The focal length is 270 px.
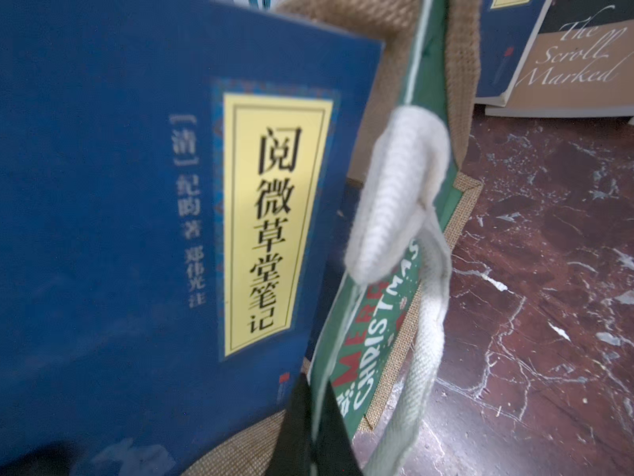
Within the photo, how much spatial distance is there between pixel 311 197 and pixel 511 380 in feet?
0.840

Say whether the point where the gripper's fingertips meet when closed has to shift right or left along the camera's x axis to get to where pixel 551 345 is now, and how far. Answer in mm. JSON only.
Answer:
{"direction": "right", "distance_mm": 192}

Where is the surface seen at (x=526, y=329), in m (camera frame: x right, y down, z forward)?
(0.176, 0.072, 0.232)

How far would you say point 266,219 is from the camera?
7.9 cm

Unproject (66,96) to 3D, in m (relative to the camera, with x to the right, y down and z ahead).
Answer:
(-0.043, -0.023, 0.044)

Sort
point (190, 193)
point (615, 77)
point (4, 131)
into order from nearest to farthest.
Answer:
point (4, 131)
point (190, 193)
point (615, 77)

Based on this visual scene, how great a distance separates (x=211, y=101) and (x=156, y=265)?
0.131ft

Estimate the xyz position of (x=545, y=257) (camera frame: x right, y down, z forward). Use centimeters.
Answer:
(19.2, 1.5, 23.0)

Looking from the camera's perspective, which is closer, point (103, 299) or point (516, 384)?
point (103, 299)

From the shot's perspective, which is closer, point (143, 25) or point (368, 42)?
point (143, 25)

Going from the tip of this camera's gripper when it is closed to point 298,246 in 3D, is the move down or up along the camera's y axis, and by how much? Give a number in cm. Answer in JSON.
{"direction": "up", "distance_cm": 4.7}

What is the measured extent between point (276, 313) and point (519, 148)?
26.6 centimetres

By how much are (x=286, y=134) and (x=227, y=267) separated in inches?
1.57

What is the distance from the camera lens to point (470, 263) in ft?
0.835

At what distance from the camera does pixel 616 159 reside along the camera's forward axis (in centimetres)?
21.6

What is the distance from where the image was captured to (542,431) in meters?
0.221

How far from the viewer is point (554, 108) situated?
0.735 ft

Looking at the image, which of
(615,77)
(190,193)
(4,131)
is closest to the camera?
(4,131)

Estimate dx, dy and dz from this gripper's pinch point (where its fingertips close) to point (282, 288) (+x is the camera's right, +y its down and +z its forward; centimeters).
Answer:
(-1.1, -3.2, 0.2)

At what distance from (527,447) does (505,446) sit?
1.5 cm

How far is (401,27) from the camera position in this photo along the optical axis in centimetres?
6.5

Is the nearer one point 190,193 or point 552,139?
point 190,193

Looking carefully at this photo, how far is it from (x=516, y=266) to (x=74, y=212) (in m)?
0.292

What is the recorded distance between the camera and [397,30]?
65 mm

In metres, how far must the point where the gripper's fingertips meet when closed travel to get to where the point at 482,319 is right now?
0.214

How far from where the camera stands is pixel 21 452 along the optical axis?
70 millimetres

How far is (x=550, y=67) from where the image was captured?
0.228 m
